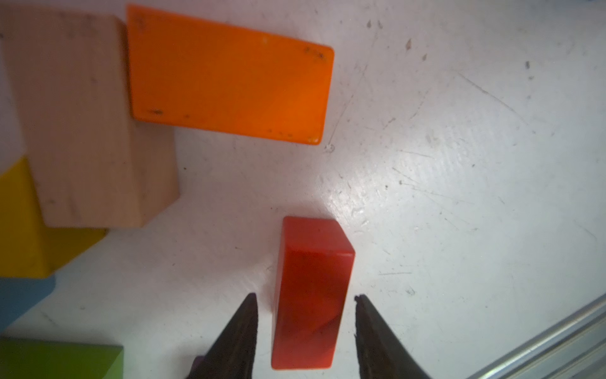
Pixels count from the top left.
Quick one: depth of the table at (459, 164)?
Answer:
About 116 mm.
ok so the red block at (311, 259) and the surface at (134, 256), which one is further away from the camera in this shot
Answer:
The surface at (134, 256).
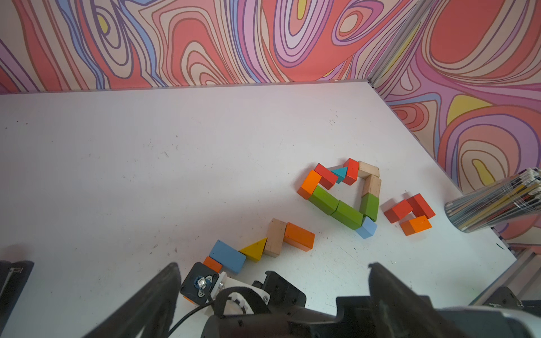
Quick one: depth of the surface at (408, 320)?
Answer:
About 68 mm.
ok so the surface at (402, 84) and the part-built heart at (347, 215), which one is further away from the camera in this shot
Answer:
The surface at (402, 84).
